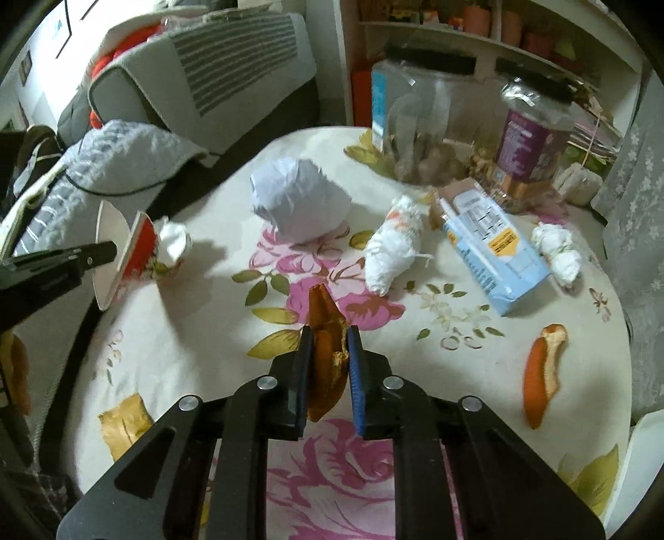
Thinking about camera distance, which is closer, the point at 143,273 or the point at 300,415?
the point at 300,415

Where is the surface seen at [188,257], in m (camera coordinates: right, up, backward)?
(-0.160, 0.016, -0.253)

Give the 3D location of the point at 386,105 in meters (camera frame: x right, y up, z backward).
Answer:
(0.057, 0.172, -0.222)

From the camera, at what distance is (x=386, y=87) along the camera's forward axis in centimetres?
20.4

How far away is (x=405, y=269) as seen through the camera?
0.20m

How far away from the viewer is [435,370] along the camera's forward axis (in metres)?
0.17

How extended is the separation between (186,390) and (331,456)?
4.99 inches

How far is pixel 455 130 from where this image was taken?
225 mm

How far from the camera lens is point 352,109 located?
69.1 centimetres

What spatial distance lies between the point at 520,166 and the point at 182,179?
0.46 m

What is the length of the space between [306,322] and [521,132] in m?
0.27

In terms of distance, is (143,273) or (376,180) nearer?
(143,273)

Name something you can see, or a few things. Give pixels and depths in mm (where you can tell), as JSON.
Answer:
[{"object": "white wad", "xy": [394, 245], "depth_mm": 191}, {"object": "yellow scrap", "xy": [125, 424]}, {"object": "blue carton", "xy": [494, 245], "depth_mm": 184}, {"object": "orange peel", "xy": [326, 332]}, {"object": "crumpled white paper ball", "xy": [299, 204], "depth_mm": 199}]

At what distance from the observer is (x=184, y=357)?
18.7 centimetres

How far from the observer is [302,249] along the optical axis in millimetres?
240

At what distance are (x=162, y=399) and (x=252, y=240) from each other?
0.592ft

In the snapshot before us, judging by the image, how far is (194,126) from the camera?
0.40 meters

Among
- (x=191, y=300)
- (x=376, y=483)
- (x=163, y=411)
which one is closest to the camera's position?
(x=376, y=483)
